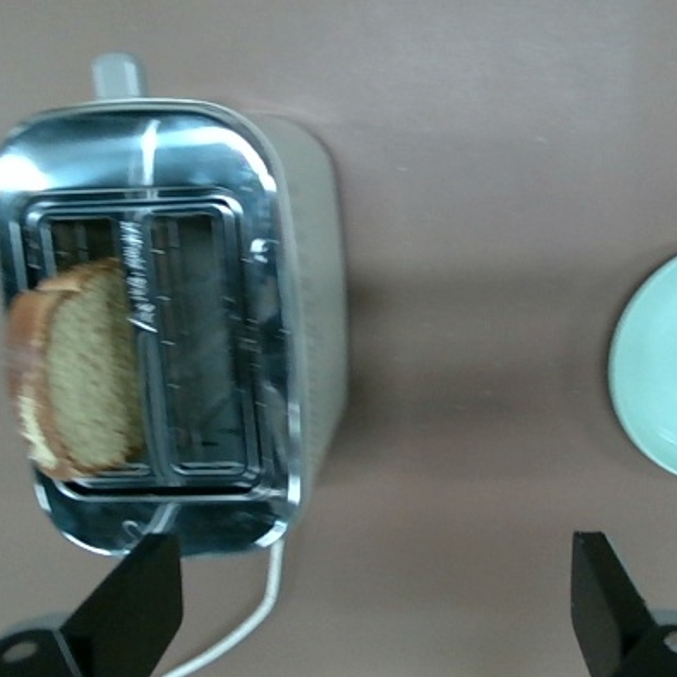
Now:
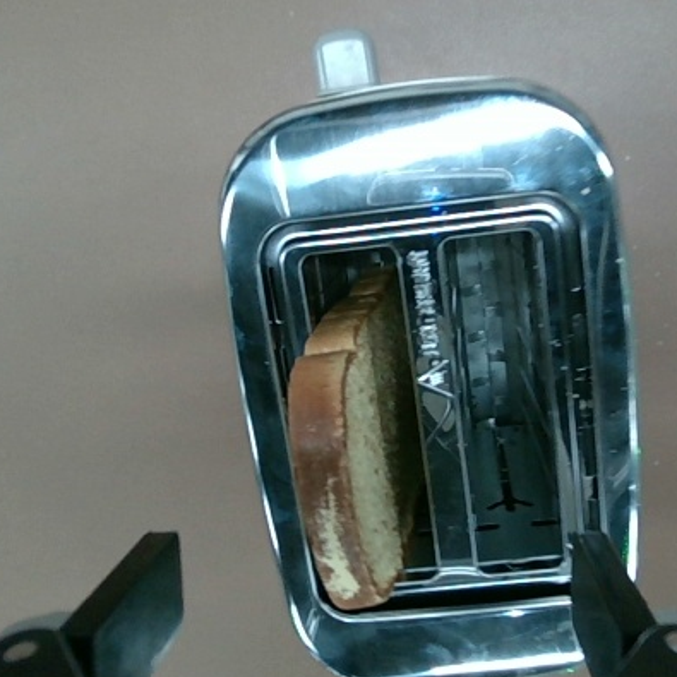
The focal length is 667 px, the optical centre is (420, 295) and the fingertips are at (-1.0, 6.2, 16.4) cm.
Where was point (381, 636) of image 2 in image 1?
[104, 513]
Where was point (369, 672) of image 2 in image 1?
[95, 542]
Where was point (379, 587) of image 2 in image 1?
[78, 463]
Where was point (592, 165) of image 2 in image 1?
[249, 170]
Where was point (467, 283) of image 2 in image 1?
[175, 250]
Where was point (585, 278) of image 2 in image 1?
[249, 252]
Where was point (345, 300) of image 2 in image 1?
[104, 258]
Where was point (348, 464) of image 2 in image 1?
[46, 367]
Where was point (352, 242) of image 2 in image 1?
[83, 212]
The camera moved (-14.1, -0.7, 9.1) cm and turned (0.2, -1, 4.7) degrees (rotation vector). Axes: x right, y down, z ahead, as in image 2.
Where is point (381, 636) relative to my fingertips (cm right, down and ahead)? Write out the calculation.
In image 1: (104, 513)
Lens distortion: small
Without the rotation = (104, 513) rotated by (-0.2, 1, -4.7) degrees = (137, 538)
Disparity in x = 137 - 381 = -244 px
Pixels from centre = 137 - 420 = -283 px
Depth = (focal length * move right - pixels from centre * move ahead) / disparity = (667 * (-14.1) - (-283) * 9.1) / (-244) = (-9404.7 - (-2575.3)) / (-244) = -6829.4 / (-244) = 28.0 cm
Right of the camera: about -1.7 cm
Down from the camera: about 14.5 cm
From the fingertips = (right, down, depth) - fingertips = (-1.7, 14.5, 28.0) - (-1.0, 6.2, 16.4) = (-0.7, 8.3, 11.6) cm
Would the fingertips close on that exact spot? no
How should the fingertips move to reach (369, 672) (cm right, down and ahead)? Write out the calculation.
In image 1: (95, 542)
Lens distortion: small
Without the rotation = (95, 542) rotated by (-0.2, 1, -4.7) degrees = (130, 568)
Disparity in x = 130 - 369 = -239 px
Pixels from centre = 130 - 420 = -290 px
Depth = (focal length * move right - pixels from centre * move ahead) / disparity = (667 * (-14.1) - (-290) * 9.1) / (-239) = (-9404.7 - (-2639)) / (-239) = -6765.7 / (-239) = 28.3 cm
Right of the camera: about -2.2 cm
Down from the camera: about 16.2 cm
From the fingertips = (right, down, depth) - fingertips = (-2.2, 16.2, 28.3) - (-1.0, 6.2, 16.4) = (-1.2, 10.0, 11.9) cm
Would the fingertips close on that exact spot? no
